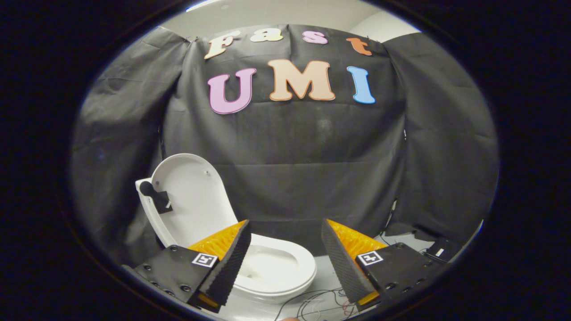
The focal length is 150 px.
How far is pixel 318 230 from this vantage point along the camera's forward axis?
78.9cm

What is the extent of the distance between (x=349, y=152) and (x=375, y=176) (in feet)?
0.83

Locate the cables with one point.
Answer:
(312, 300)

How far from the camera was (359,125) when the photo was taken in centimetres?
70.8

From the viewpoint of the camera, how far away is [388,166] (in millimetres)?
765

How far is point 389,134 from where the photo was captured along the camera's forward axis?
2.478ft

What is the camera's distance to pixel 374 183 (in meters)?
0.78

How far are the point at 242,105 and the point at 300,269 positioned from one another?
0.83 metres

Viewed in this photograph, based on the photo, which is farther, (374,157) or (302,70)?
(374,157)

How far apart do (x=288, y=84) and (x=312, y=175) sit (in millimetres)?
568

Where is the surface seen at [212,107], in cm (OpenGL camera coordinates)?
(-42.9, 37.7, -67.7)

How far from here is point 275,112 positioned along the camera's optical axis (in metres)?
0.69

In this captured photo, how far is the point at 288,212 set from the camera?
77.4 cm

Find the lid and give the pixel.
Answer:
(189,196)

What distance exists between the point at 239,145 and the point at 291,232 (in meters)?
0.64

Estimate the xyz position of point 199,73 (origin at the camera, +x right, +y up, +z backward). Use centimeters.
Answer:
(-57.9, 69.1, -61.5)

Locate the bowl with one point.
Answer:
[276,267]

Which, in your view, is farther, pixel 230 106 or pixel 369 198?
pixel 369 198

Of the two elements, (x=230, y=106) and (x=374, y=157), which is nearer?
(x=230, y=106)

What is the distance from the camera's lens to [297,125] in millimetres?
708
